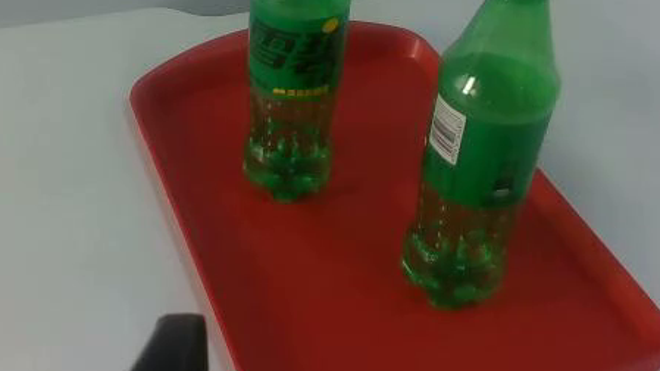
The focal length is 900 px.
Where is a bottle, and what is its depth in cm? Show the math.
Location: (499, 77)
Edge pixels: (436, 103), (543, 136)
Apparent size = √((543 − 436)² + (136 − 103)²) = 112 px
Physical size ≈ 5.5 cm
Depth = focal length × physical size ÷ apparent size = 900 × 5.5 ÷ 112 = 44.2 cm
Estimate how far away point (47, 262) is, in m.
0.579
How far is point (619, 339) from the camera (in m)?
0.541
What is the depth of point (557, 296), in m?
0.564
